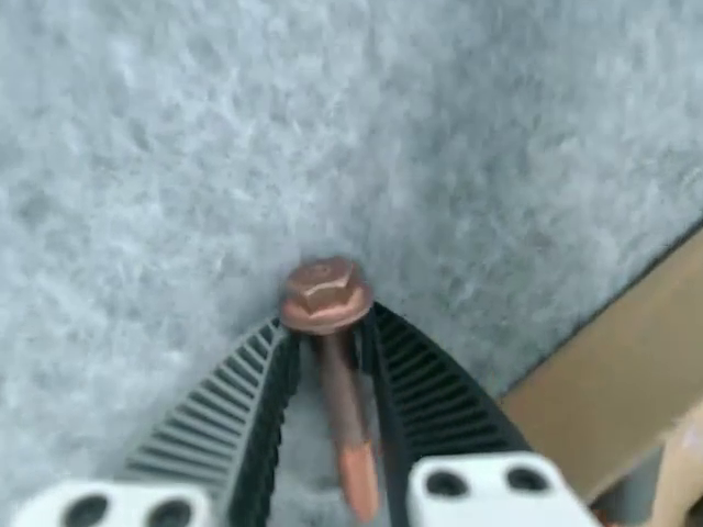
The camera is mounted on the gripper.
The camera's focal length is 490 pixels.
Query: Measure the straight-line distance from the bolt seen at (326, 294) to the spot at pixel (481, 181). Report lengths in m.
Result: 0.051 meters
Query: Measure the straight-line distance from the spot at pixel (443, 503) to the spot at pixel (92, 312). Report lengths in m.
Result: 0.086 meters
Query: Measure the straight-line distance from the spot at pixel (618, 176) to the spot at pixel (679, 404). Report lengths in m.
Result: 0.059 meters
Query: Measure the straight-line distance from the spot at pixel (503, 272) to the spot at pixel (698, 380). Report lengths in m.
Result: 0.050 meters
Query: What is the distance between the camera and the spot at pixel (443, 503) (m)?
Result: 0.070 meters
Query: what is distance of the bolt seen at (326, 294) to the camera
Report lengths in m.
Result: 0.108 meters
